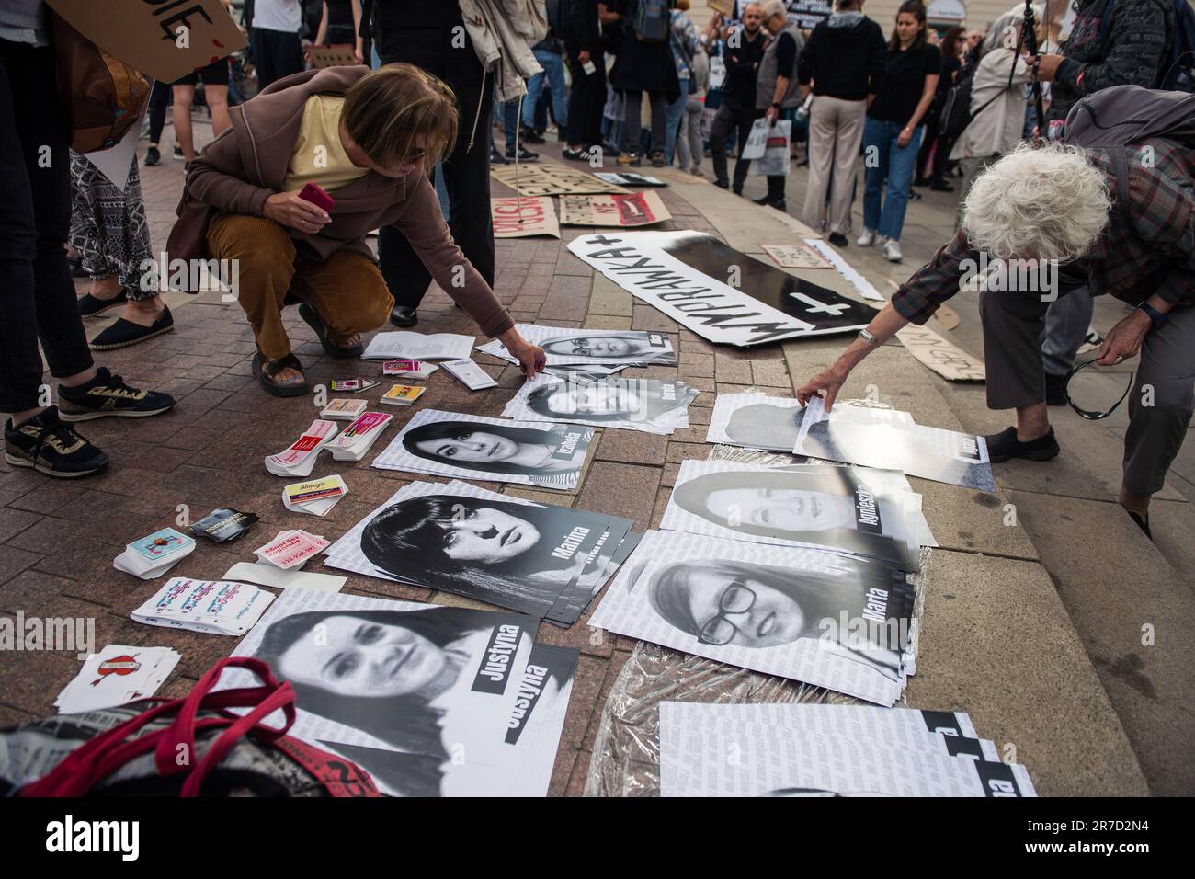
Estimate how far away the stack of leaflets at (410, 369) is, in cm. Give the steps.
Edge pixels: (382, 364), (436, 370)
True size ≈ 19.2 cm
Apparent size = √((436 - 382)² + (370 - 364)²) = 54 px
Focal length ≈ 750 px
Depth = focal length · true size / apparent size = 750 · 19.2 / 54 = 266.7 cm
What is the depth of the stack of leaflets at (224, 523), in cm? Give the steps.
Edge pixels: (189, 531), (258, 518)
True size ≈ 16.6 cm
Apparent size = √((258 - 189)² + (531 - 518)²) = 70 px
Depth = focal length · true size / apparent size = 750 · 16.6 / 70 = 177.9 cm
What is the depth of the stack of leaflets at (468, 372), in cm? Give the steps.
Edge pixels: (441, 362), (496, 386)
True size ≈ 20.8 cm
Apparent size = √((496 - 441)² + (386 - 362)²) = 60 px
Depth = focal length · true size / apparent size = 750 · 20.8 / 60 = 260.0 cm
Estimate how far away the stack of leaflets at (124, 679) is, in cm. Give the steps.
Edge pixels: (53, 705), (180, 654)
True size ≈ 24.5 cm
Apparent size = √((180 - 53)² + (705 - 654)²) = 137 px
Depth = focal length · true size / apparent size = 750 · 24.5 / 137 = 134.1 cm
